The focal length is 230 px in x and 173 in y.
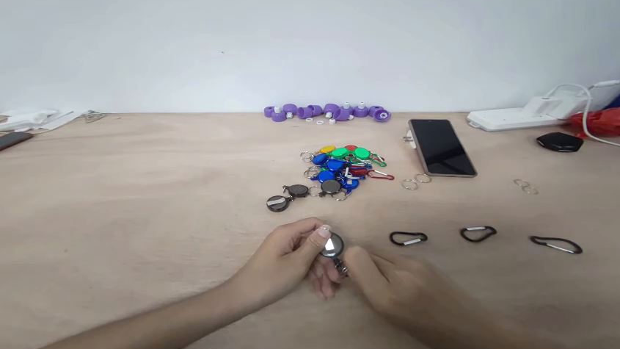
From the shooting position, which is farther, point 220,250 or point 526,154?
point 526,154

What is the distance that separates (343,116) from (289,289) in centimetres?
45.9

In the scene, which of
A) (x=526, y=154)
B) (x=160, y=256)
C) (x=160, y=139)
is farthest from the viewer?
(x=160, y=139)

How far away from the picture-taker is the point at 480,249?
0.324 m

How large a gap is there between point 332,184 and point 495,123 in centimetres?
42.7

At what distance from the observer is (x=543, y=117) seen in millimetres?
529

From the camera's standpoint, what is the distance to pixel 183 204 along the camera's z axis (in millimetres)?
371

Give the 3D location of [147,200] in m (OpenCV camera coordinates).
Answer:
(-0.269, 0.057, 0.373)

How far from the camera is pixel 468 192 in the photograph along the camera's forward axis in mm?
389

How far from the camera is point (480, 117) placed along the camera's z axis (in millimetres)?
522

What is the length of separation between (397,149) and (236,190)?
32.6 centimetres

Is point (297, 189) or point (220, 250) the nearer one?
point (220, 250)

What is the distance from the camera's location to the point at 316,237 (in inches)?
10.48

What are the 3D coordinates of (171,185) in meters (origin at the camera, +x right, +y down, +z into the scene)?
(-0.247, 0.024, 0.398)

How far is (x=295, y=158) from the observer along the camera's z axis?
44.7cm

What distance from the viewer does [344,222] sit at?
1.143ft

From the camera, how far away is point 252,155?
1.492 ft

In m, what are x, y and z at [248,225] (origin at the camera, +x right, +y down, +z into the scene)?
(-0.089, 0.093, 0.343)

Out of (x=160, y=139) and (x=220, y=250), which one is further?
(x=160, y=139)

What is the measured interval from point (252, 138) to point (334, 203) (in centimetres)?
27.3

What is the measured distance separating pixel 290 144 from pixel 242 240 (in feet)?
0.841

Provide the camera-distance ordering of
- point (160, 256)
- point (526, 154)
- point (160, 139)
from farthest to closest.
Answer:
1. point (160, 139)
2. point (526, 154)
3. point (160, 256)

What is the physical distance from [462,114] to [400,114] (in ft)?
0.482
